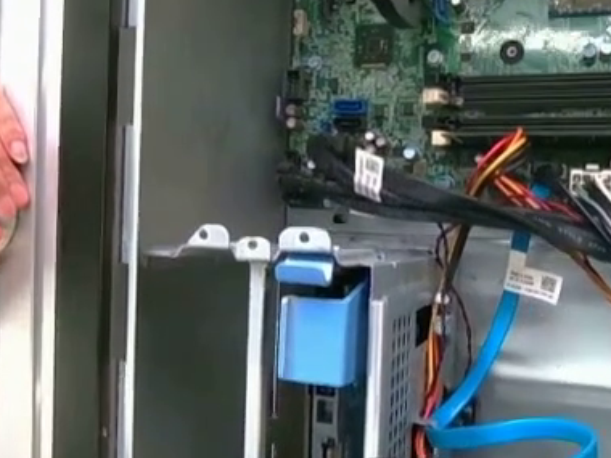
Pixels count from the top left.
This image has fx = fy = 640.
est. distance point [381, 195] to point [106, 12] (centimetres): 12.0
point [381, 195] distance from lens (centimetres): 26.1
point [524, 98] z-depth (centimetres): 29.7
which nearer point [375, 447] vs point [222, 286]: point [375, 447]
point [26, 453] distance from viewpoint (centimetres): 46.0
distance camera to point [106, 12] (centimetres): 21.0
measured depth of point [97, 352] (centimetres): 21.0
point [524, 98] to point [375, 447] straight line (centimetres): 18.4
